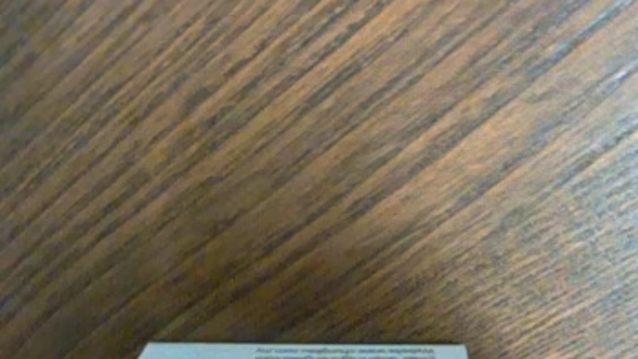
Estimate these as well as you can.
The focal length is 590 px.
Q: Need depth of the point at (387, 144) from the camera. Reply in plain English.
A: It's roughly 8.5 cm from the lens.
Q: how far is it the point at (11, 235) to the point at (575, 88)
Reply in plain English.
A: I get 8.9 cm.
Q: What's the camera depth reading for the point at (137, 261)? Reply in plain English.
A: It's about 9.4 cm away.
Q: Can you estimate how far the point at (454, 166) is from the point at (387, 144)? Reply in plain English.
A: Straight line: 1.0 cm.
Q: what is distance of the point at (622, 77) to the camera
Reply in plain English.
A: The camera is 8.0 cm from the point at (622, 77).
